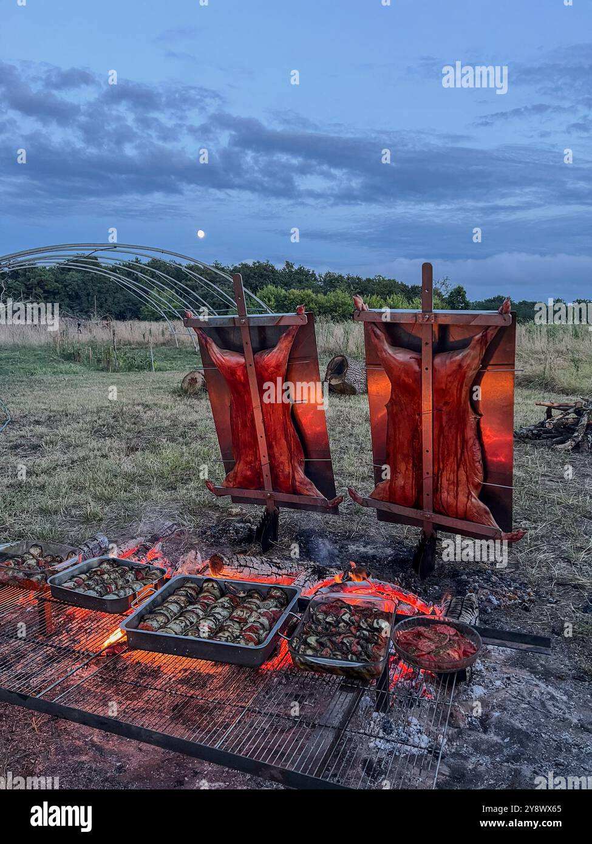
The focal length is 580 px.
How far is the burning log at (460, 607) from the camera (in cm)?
432.4
